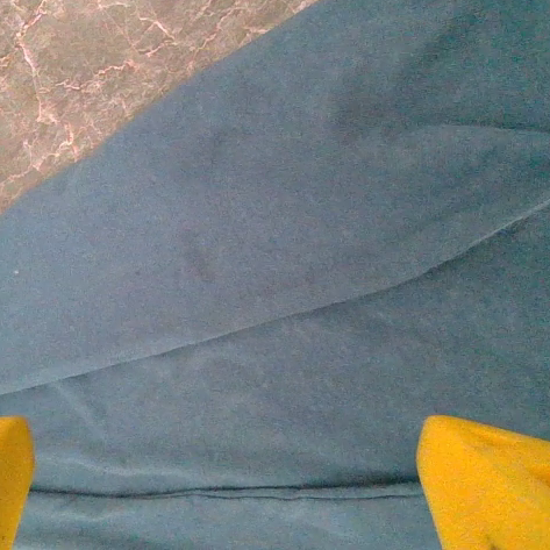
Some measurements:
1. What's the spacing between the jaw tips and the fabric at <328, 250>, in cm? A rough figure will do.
Around 9 cm
